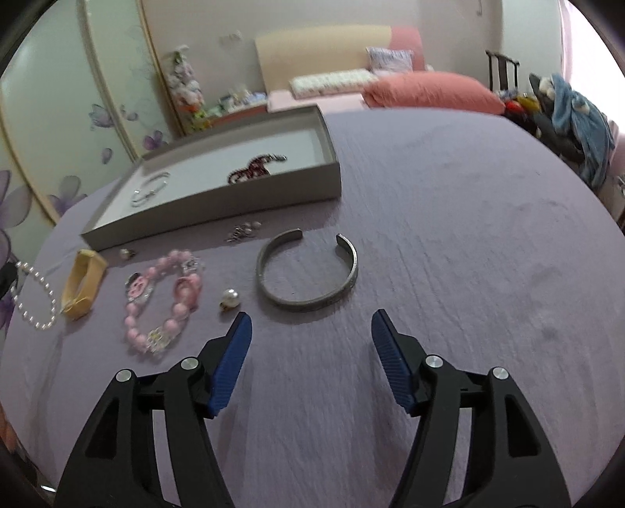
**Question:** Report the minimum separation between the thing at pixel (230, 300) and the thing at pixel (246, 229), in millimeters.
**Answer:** 53 mm

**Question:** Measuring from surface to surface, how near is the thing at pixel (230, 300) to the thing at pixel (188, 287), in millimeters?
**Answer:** 18 mm

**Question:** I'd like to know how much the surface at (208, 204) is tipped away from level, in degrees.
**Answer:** 88°

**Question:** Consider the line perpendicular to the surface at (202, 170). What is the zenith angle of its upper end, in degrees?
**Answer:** 0°

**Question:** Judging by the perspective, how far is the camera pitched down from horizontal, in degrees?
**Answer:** 50°

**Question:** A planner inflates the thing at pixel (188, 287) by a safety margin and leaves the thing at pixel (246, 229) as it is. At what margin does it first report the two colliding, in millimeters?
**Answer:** 30 mm

